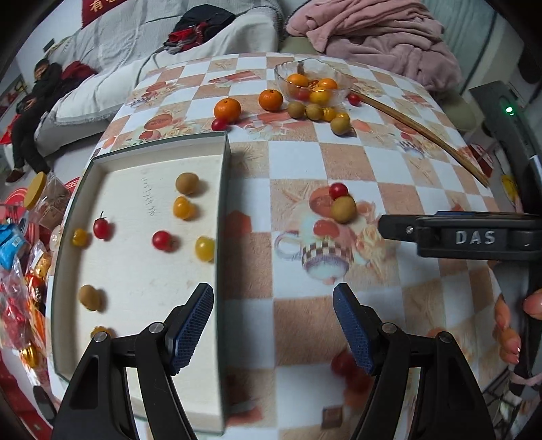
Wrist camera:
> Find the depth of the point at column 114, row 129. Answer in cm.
around 27.6 centimetres
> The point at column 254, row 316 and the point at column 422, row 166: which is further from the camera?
the point at column 422, row 166
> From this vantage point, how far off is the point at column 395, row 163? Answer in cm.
around 24.8 centimetres
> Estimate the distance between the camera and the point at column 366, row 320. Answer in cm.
around 7.9 centimetres
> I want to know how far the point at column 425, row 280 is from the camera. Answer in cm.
around 18.3 centimetres
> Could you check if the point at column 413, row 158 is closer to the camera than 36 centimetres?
yes
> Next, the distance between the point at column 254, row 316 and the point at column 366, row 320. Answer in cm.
around 11.3 centimetres
